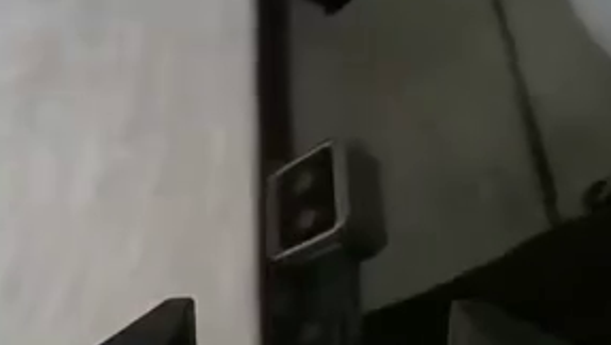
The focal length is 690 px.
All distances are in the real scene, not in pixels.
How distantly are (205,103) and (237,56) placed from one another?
4.2cm

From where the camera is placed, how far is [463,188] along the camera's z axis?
5.390 feet

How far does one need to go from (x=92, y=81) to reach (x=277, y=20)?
13.4cm

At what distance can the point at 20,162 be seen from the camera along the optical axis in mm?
252

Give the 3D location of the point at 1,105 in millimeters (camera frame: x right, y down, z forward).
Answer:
(-118, -26, 258)

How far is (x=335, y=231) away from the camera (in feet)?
0.882

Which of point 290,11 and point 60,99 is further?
point 290,11

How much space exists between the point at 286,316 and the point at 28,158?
0.402ft

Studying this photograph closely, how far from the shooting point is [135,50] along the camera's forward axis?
0.316 m

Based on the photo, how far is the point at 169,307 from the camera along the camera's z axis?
0.099 metres

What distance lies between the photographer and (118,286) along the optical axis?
254mm

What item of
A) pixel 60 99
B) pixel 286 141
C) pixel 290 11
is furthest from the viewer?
pixel 290 11

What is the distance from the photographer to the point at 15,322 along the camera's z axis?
0.734 feet

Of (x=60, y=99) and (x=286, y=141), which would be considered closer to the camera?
(x=60, y=99)

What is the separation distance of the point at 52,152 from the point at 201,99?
8.6cm

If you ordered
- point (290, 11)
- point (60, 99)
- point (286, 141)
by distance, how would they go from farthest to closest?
point (290, 11) → point (286, 141) → point (60, 99)

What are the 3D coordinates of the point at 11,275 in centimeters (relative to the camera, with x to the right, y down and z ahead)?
(-10.3, 3.6, 23.0)

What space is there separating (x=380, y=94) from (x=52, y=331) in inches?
56.09

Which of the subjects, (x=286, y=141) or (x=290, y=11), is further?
(x=290, y=11)

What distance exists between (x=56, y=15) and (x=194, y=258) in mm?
122

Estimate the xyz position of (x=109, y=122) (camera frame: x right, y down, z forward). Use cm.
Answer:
(-8.4, -2.1, 28.8)

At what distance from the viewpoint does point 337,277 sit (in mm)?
275

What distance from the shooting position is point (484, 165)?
1.751m
